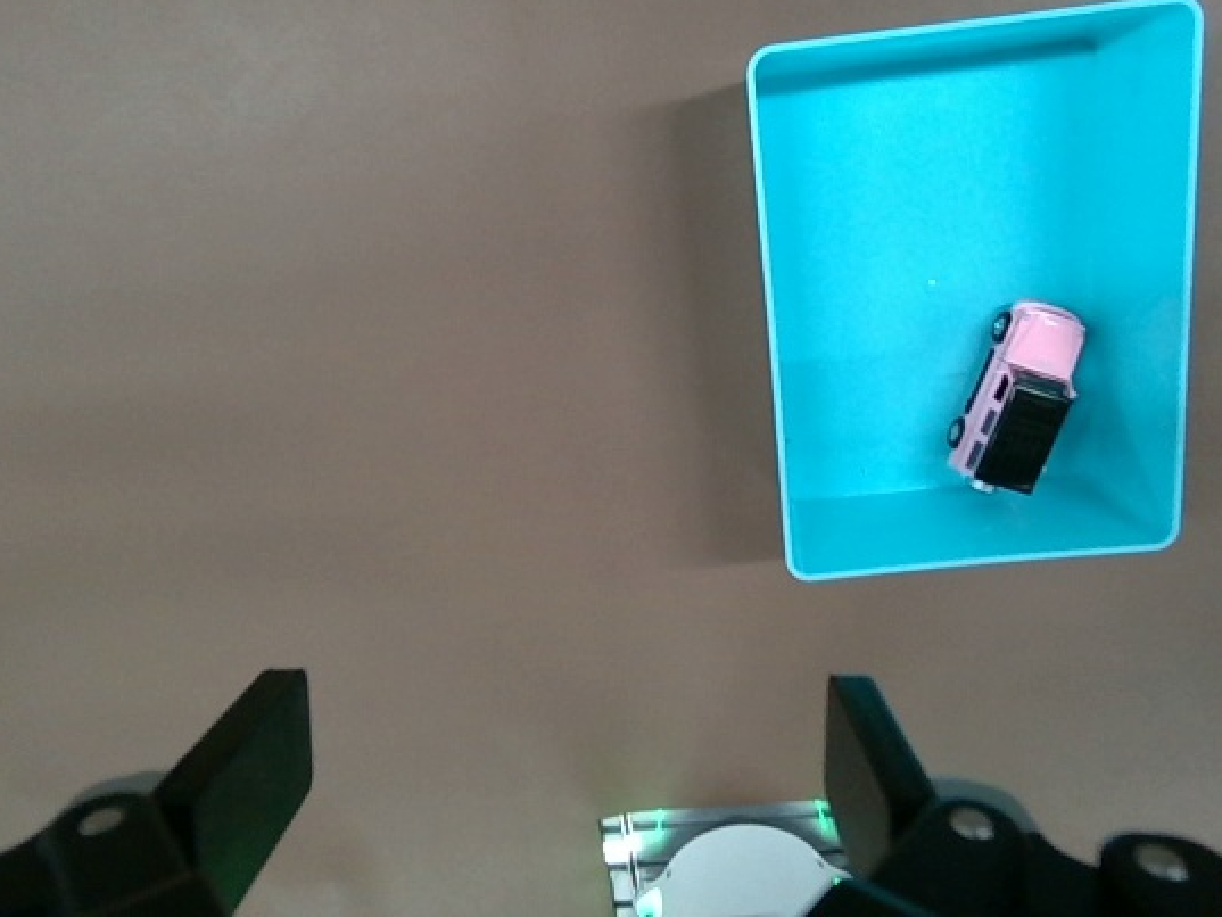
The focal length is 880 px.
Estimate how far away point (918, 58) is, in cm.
57.2
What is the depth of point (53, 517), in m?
0.696
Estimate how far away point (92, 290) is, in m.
0.649
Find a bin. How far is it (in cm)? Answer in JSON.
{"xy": [927, 192], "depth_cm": 60.2}
